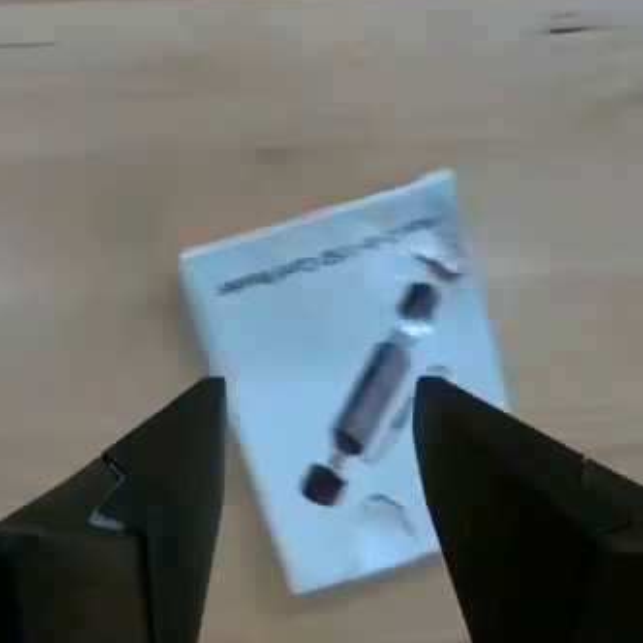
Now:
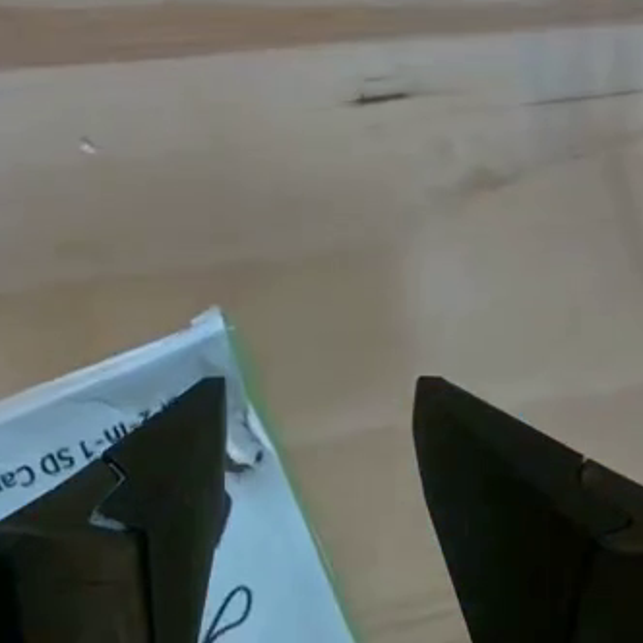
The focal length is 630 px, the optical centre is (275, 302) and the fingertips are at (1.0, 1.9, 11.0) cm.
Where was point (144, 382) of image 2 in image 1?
[394, 207]
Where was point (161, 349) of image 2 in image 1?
[410, 186]
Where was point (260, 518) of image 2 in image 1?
[458, 330]
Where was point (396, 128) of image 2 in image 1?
[574, 53]
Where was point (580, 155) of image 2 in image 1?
out of view
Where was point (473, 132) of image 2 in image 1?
[633, 59]
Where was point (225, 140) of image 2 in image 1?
[454, 52]
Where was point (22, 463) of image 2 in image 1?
[308, 255]
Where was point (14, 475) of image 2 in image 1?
[302, 262]
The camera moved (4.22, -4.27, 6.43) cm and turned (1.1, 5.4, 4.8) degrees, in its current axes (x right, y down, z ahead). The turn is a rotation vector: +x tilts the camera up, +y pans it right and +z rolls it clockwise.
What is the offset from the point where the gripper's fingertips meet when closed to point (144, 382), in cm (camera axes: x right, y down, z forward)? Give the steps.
Same point in image 1: (394, 207)
Lens distortion: small
Without the rotation = (394, 207) rotated by (-1.1, -5.4, -4.8) degrees = (326, 213)
Shift in x = 326 - 144 = 182 px
Pixels from centre = 326 - 275 = 51 px
Depth = (focal length × move right - pixels from centre × move ahead) / shift = (630 × 4.22 - 51 × 6.43) / 182 = (2658.6 - 327.93) / 182 = 2330.67 / 182 = 12.8 cm
Right of the camera = (x - centre x) × depth / focal length = (144 - 275) × 12.8 / 630 = -2.7 cm
Down from the camera = (y - centre y) × depth / focal length = (382 - 302) × 12.8 / 630 = 1.6 cm
From the fingertips = (right, down, depth) - fingertips = (-2.7, 1.6, 12.8) - (1.0, 1.9, 11.0) = (-3.7, -0.3, 1.8) cm
Is that point where the fingertips would close? no
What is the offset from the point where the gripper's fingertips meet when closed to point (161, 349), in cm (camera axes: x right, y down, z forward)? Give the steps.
Same point in image 1: (410, 186)
Lens distortion: small
Without the rotation = (410, 186) rotated by (-1.1, -5.4, -4.8) degrees = (339, 192)
Shift in x = 339 - 161 = 178 px
Pixels from centre = 339 - 275 = 64 px
Depth = (focal length × move right - pixels from centre × move ahead) / shift = (630 × 4.22 - 64 × 6.43) / 178 = (2658.6 - 411.52) / 178 = 2247.08 / 178 = 12.6 cm
Right of the camera = (x - centre x) × depth / focal length = (161 - 275) × 12.6 / 630 = -2.3 cm
Down from the camera = (y - centre y) × depth / focal length = (349 - 302) × 12.6 / 630 = 0.9 cm
From the fingertips = (right, down, depth) - fingertips = (-2.3, 0.9, 12.6) - (1.0, 1.9, 11.0) = (-3.3, -1.0, 1.6) cm
Is that point where the fingertips would close? no
